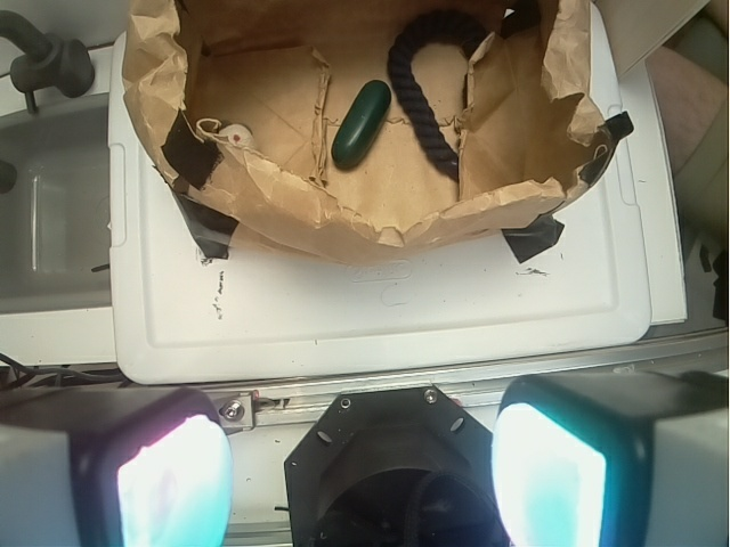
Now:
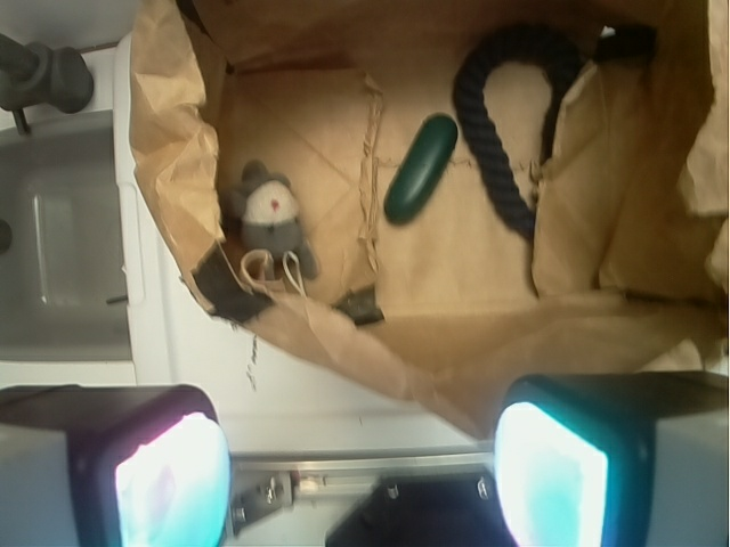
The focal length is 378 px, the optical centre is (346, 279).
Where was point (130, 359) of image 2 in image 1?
[110, 302]
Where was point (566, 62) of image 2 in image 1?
[474, 36]
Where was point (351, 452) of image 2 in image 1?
[309, 377]
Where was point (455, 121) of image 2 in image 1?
[389, 86]
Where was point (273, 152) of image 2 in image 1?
[240, 116]
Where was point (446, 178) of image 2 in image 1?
[384, 133]
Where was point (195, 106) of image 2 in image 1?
[172, 34]
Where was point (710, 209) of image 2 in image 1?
[566, 93]
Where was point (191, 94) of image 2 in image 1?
[169, 26]
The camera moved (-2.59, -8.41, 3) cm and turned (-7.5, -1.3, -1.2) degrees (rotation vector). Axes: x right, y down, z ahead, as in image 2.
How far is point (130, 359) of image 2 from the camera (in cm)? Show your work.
Same point in image 1: (110, 302)
Lens distortion: too large to triangulate
Depth by eye ≈ 27.4 cm
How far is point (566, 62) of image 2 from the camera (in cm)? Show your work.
Same point in image 1: (474, 36)
Lens distortion: too large to triangulate
Depth by eye ≈ 21.5 cm
